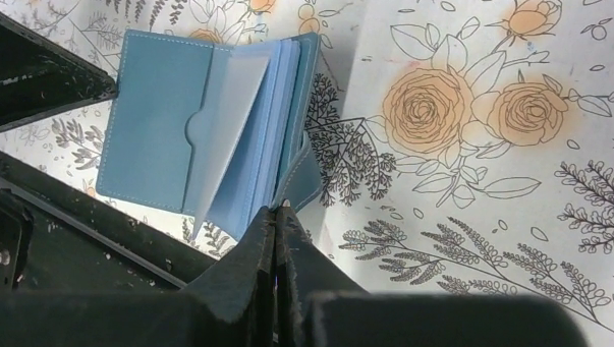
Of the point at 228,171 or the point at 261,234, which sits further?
the point at 228,171

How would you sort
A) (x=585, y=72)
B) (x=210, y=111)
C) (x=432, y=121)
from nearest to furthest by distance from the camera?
1. (x=585, y=72)
2. (x=432, y=121)
3. (x=210, y=111)

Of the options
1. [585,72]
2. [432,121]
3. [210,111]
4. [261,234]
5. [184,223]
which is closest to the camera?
[261,234]

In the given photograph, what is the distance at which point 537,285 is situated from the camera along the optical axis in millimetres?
178

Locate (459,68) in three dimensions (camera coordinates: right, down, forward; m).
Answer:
(0.066, -0.046, 0.195)

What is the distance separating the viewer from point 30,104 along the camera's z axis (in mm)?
228

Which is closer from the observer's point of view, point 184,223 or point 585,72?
point 585,72

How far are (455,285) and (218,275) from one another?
13.4 cm

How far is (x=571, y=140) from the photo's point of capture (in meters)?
0.174

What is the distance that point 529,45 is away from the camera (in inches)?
7.18

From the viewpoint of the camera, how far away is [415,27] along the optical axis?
0.675 feet

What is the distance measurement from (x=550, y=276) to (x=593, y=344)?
0.027m

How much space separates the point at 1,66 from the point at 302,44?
0.507 feet

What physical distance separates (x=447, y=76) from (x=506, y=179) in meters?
0.051

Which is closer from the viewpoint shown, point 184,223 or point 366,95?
point 366,95

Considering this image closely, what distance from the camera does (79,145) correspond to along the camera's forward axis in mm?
333

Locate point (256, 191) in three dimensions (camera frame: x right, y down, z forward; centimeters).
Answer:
(-2.3, 0.8, 19.6)

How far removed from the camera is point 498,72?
188 millimetres

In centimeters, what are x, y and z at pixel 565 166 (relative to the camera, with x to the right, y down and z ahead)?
(9.9, -0.3, 17.5)

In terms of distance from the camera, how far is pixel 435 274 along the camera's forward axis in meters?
0.197

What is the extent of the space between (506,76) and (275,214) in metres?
0.116

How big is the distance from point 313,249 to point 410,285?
4.41 inches

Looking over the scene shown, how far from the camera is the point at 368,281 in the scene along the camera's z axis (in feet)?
0.697
